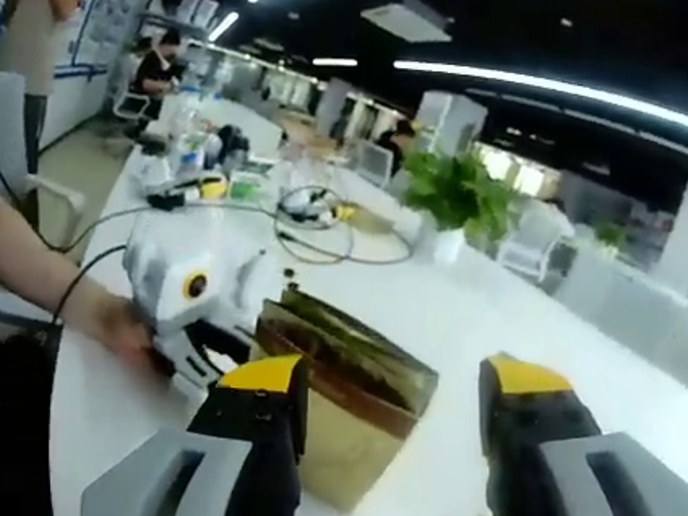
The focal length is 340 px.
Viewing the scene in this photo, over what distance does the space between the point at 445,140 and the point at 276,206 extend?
15.187 ft

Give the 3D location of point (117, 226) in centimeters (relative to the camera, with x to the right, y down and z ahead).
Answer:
(-41.0, -3.9, 52.3)

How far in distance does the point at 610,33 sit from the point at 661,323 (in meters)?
2.91

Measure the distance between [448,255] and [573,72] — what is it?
3846 mm

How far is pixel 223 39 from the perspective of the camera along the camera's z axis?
508.3 cm

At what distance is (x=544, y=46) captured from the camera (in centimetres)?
286.3

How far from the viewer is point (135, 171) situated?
77.8 centimetres

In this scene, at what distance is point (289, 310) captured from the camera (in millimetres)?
221

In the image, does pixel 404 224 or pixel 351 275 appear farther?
pixel 404 224

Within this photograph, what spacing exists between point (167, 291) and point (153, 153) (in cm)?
93.4

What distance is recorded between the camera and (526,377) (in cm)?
9.1

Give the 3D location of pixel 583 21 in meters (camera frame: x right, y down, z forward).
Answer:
(2.166, -2.111, 2.024)

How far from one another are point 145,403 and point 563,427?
336 mm

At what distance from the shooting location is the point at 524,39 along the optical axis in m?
2.95

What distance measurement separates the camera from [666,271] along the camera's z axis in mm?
3391

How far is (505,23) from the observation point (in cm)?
282.2

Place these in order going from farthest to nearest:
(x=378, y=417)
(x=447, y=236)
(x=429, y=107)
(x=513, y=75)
1. (x=429, y=107)
2. (x=513, y=75)
3. (x=447, y=236)
4. (x=378, y=417)

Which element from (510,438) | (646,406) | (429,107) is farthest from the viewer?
(429,107)

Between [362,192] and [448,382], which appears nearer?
[448,382]

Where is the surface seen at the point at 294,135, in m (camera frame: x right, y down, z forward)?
(-0.237, -0.555, 1.508)

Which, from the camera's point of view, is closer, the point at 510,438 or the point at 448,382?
the point at 510,438

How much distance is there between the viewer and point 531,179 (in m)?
4.64

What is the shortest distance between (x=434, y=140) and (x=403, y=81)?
115.1cm
